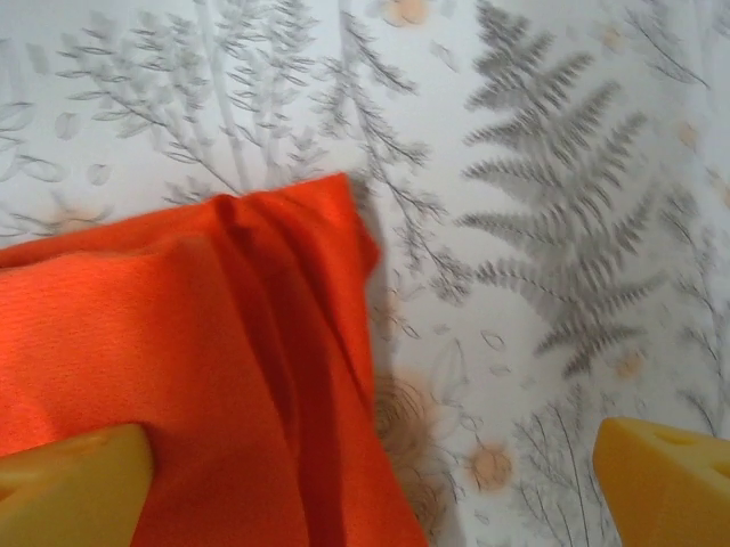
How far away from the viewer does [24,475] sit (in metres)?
0.070

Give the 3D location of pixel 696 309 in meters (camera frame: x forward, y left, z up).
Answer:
(0.213, -0.159, -0.018)

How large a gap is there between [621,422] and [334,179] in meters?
0.104

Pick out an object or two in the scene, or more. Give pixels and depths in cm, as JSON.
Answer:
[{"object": "table", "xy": [572, 115], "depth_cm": 18.0}]

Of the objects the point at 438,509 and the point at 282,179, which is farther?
the point at 438,509

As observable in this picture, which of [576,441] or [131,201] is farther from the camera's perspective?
[576,441]

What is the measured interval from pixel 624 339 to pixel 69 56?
0.236 m

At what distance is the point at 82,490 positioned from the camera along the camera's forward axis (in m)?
0.073

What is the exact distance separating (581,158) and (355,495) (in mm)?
157

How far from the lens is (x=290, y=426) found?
5.50 inches

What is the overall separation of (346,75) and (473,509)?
0.589 feet

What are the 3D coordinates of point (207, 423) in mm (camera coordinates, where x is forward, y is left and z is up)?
(97, 35, -33)

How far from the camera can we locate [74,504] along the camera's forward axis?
0.233 ft

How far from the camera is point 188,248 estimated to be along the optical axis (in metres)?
0.089

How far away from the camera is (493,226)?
175mm

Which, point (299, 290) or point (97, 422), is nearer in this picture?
point (97, 422)

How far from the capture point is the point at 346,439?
5.75 inches

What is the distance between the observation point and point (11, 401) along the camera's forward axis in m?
0.081
